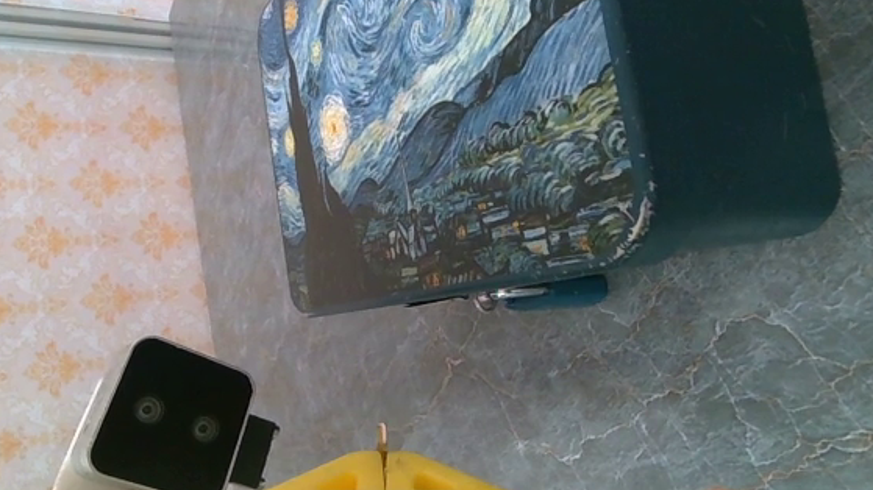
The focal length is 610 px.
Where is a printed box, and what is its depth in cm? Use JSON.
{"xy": [477, 86], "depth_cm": 13.9}
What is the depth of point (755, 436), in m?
0.165
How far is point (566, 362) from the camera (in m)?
0.223
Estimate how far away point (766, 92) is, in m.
0.130
